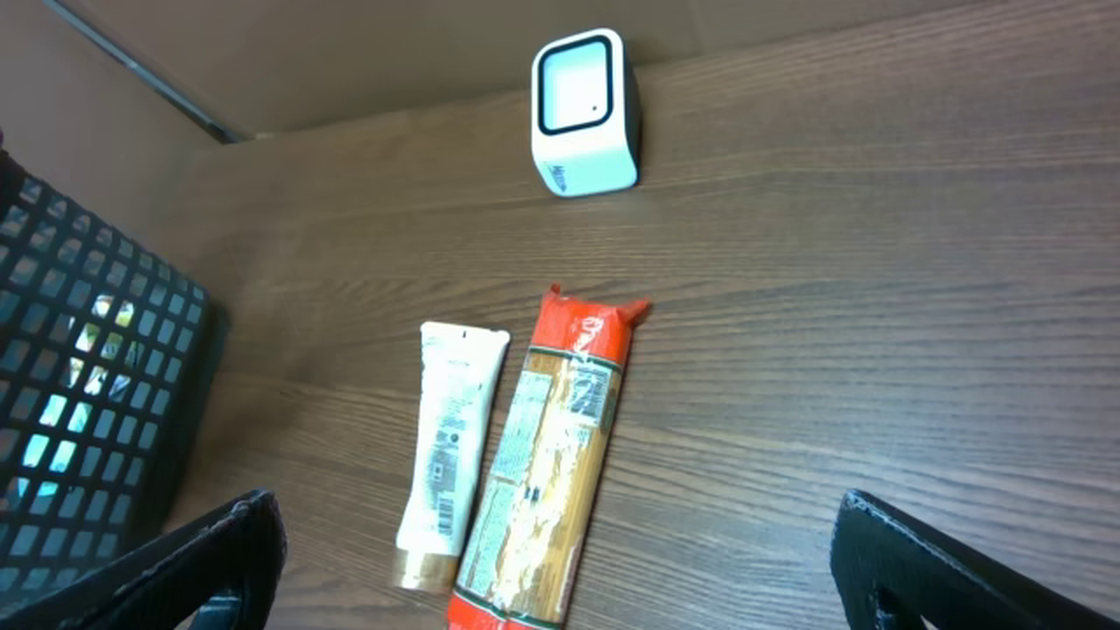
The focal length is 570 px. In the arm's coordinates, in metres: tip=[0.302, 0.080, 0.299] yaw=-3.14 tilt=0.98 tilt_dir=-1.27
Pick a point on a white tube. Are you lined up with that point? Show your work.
White tube: pixel (461, 349)
Where the gripper would land, going straight down: (756, 586)
Offset right in the image ≈ -0.205 m
Offset up in the image ≈ 0.177 m
Image right, in the arm's axes = (cos(yaw), sin(yaw)) = (cos(-3.14), sin(-3.14)) = (-1.000, -0.002)
Image up, in the arm's axes = (-sin(yaw), cos(yaw)) = (0.002, -1.000)
Move = offset right × image right + offset up × image up = -0.205 × (-1.000, -0.002) + 0.177 × (0.002, -1.000) = (0.205, -0.177) m
Goal = tip + move = (0.302, 0.080) + (0.205, -0.177) = (0.507, -0.097) m
Length of the move = √(0.205² + (-0.177)²) = 0.271 m
Lined up (within 0.02 m)? 0.271 ≥ 0.02, so no
